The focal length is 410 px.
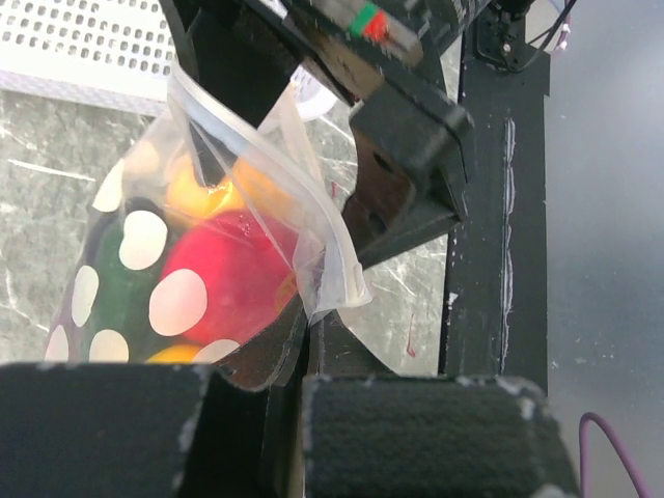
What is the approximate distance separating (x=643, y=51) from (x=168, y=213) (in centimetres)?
71.6

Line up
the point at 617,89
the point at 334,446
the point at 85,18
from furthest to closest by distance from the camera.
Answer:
the point at 617,89
the point at 85,18
the point at 334,446

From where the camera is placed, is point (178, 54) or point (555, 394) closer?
point (178, 54)

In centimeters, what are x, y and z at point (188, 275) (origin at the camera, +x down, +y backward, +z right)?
(1.0, -17.4, -6.1)

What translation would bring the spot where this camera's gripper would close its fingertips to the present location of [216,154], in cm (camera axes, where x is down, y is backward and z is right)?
(-5.9, -2.1, -4.2)

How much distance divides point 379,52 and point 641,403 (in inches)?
20.97

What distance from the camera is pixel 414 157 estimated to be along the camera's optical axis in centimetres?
8.4

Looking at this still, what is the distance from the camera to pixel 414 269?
0.40 meters

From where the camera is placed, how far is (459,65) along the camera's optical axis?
0.48m

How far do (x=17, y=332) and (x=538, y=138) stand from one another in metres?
0.55

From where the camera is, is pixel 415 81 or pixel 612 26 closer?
pixel 415 81

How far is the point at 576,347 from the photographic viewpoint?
0.43 metres

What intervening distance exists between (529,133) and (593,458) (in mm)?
362

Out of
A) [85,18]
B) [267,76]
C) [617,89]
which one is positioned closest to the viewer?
[267,76]

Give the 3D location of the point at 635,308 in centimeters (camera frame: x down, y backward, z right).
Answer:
(6.7, -47.3, 35.9)

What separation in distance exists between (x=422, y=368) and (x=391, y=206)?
0.30 metres

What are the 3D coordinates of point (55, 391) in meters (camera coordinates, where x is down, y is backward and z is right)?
(0.011, -0.032, -0.022)

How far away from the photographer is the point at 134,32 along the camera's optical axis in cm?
36.4

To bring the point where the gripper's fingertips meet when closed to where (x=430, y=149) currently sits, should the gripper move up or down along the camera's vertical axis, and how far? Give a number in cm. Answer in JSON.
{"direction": "up", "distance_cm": 3.9}

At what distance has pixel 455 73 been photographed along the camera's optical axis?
47.4 centimetres

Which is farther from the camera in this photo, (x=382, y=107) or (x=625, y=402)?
(x=625, y=402)

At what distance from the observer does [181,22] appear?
145mm

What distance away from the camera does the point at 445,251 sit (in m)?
0.42

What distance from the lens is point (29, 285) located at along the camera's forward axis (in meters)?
0.30

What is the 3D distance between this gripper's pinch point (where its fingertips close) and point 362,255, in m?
0.03

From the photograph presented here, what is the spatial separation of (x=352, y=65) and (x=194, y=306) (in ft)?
0.38

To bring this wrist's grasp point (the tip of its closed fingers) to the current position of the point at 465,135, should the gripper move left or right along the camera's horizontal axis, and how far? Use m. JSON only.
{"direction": "right", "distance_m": 0.035}
